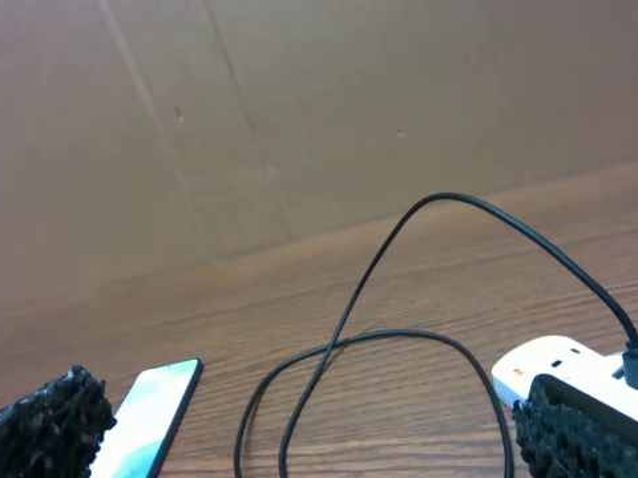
Query: Q: in the gripper frame, how should the end effector translate to align with the phone at column 138, row 440? Tell me briefly.
Result: Just 6.2 in left and 9.5 in down.
Query: Is the black connector right of the gripper or left of it? Tell me briefly.
Result: Going by the photo, right.
Query: Estimate depth: the black connector. Tell me briefly.
Result: Depth: 8.2 in.
Query: What is the distance between the camera and the phone at column 138, row 440? Answer in a sentence.
Result: It's about 14.5 in away.
